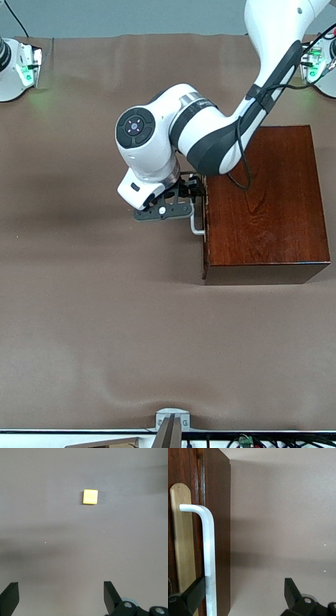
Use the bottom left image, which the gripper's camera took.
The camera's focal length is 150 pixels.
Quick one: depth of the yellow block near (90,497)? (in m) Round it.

Its depth is about 0.53 metres.

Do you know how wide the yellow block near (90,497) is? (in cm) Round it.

Best guess: 6 centimetres.

